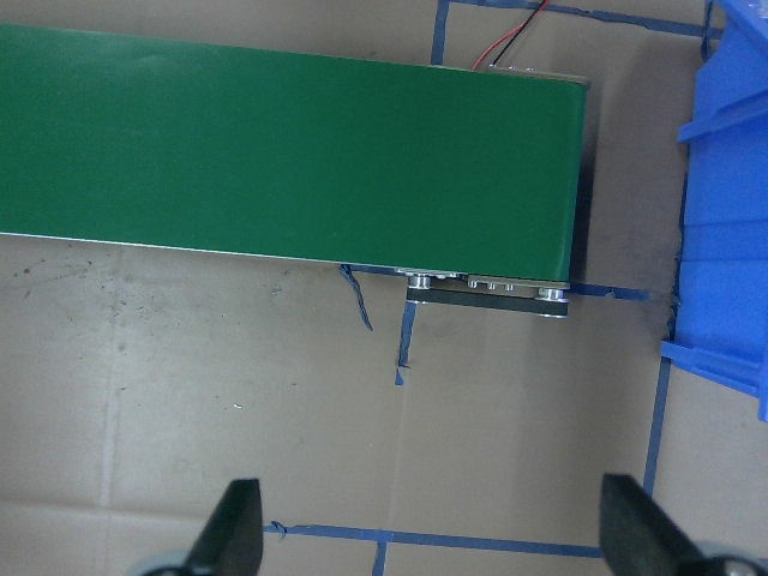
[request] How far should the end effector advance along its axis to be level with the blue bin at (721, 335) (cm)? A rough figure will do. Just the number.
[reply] 27
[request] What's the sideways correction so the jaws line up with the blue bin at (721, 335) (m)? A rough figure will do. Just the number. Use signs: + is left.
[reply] -0.25
